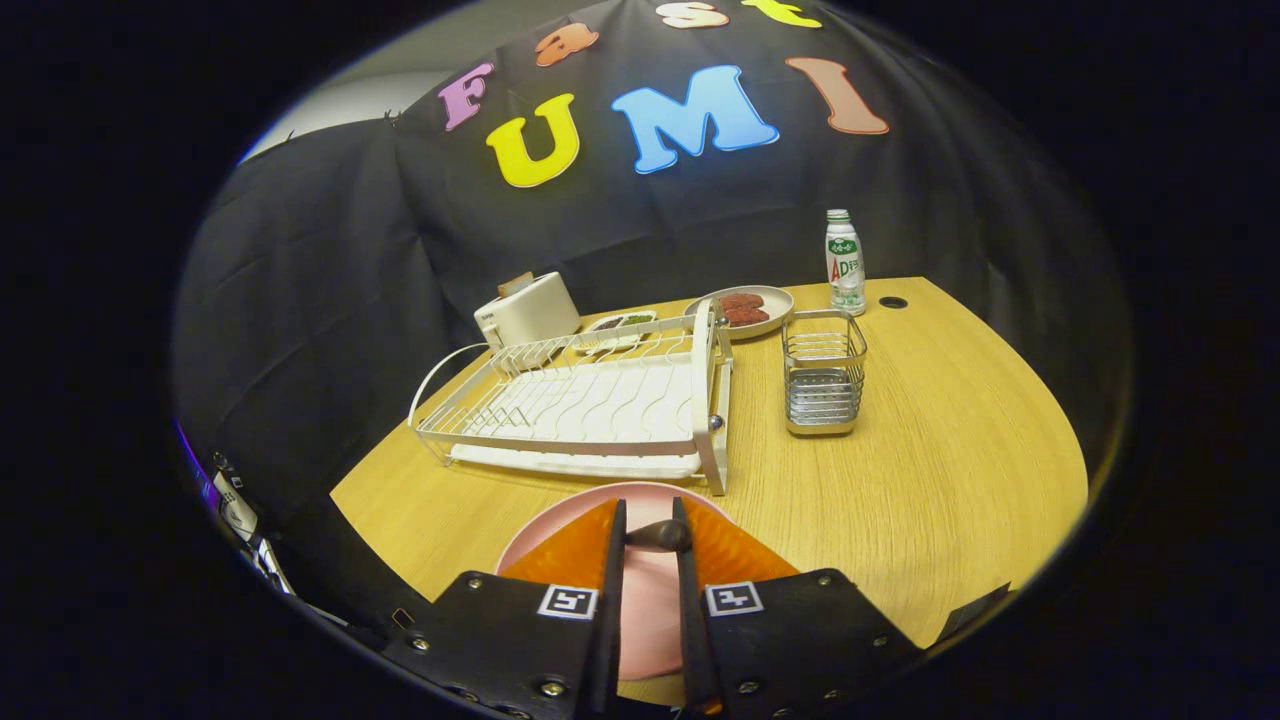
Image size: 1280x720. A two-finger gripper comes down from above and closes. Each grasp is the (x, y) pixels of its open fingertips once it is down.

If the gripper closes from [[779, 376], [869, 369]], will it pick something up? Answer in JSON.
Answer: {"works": true}

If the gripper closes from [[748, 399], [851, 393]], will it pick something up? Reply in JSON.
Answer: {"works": false, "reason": "slips"}

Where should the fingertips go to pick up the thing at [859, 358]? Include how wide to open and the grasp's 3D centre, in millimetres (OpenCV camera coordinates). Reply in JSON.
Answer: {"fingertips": [[782, 382], [866, 380]], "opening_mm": 89, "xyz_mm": [176, 9, 297]}

